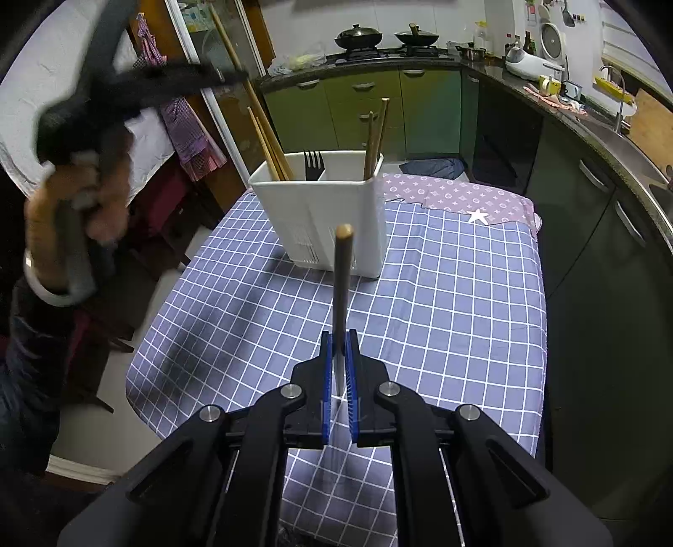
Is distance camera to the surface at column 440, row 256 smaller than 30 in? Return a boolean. true
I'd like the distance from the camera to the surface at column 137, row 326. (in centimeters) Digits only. 136.3
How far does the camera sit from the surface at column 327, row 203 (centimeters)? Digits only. 25.5
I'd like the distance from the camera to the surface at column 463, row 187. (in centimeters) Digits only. 42.6
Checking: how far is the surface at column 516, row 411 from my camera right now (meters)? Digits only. 0.206
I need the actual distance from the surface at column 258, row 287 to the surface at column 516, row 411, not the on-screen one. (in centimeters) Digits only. 38.8
